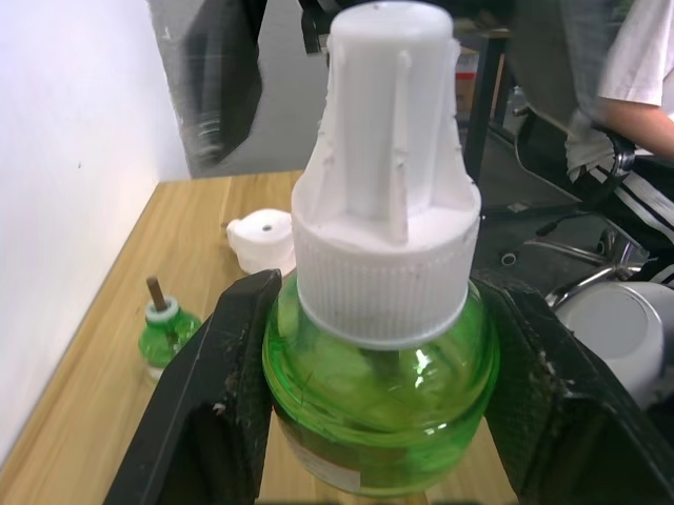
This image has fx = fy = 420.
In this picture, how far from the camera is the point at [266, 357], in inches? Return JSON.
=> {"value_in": 2.7}
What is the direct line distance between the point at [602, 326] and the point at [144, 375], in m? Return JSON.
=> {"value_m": 0.334}
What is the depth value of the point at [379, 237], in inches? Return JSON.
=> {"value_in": 2.2}
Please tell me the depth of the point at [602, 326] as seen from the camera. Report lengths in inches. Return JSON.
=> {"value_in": 11.9}
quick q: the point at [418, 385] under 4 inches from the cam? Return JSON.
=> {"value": true}
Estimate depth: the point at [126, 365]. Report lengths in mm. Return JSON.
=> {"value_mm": 301}
